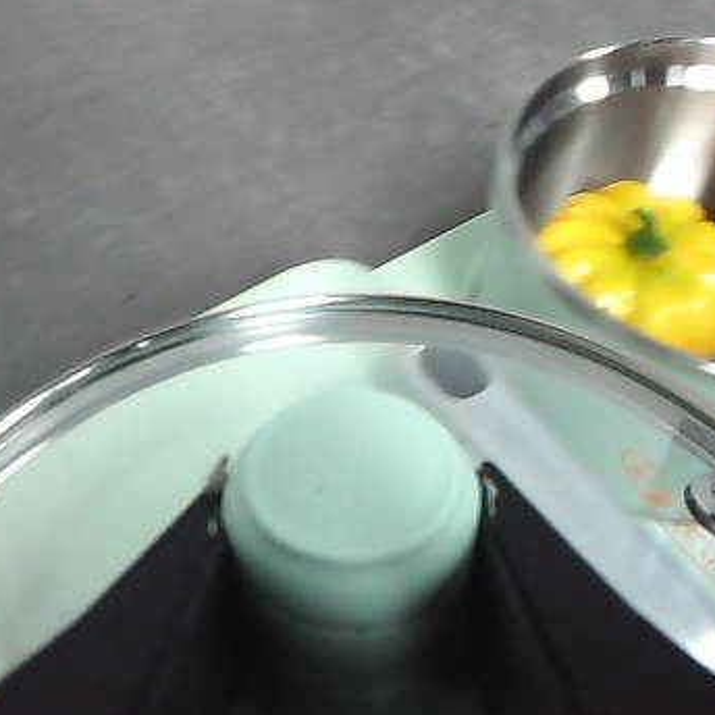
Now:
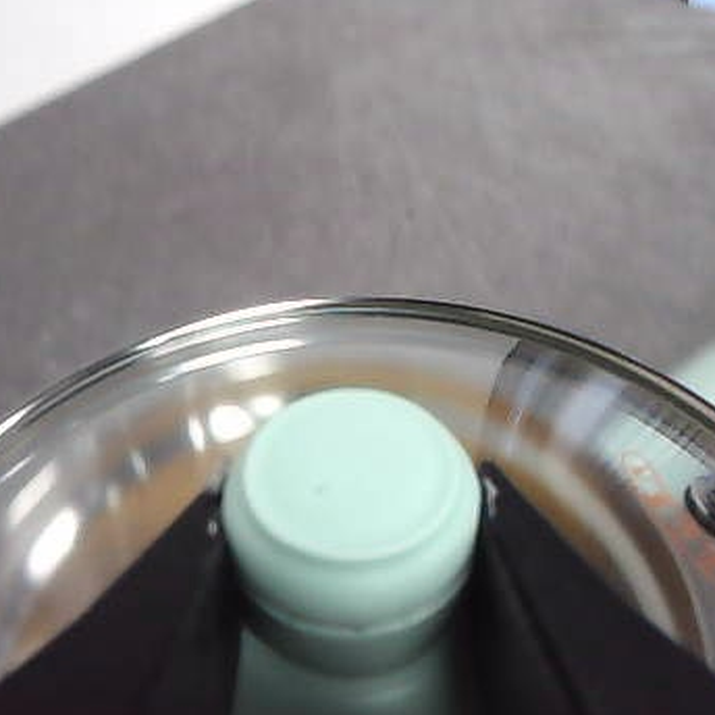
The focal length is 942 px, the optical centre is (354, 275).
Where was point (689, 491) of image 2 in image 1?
moved
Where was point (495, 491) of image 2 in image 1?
on the gripper
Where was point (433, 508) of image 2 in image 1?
moved
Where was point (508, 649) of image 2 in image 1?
on the gripper
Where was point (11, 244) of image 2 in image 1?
out of view
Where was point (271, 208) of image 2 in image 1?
out of view
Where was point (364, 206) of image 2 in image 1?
out of view
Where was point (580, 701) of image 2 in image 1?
on the gripper
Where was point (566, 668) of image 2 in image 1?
on the gripper
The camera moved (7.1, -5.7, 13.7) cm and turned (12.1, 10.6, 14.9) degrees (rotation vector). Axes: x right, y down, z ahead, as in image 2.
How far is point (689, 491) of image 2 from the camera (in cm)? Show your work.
In image 1: it moved, so can't triangulate
Depth by eye ≈ 16.6 cm
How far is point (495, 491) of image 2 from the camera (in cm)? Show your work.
In image 1: it moves with the camera, so can't triangulate
Depth by eye ≈ 10.9 cm
